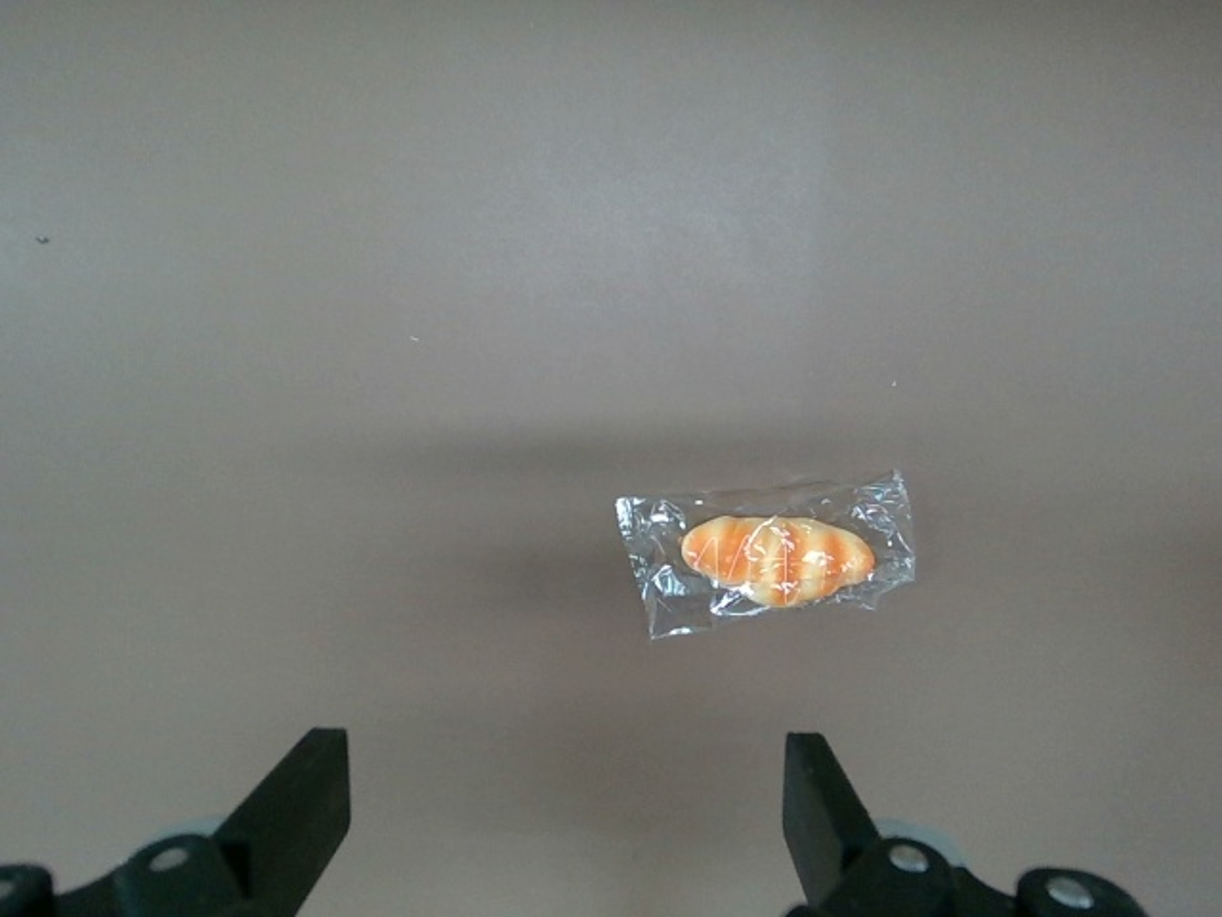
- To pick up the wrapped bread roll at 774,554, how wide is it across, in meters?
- 0.061 meters
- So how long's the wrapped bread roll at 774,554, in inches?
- 5.2 inches
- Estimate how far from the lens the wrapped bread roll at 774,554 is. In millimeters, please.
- 503 millimeters
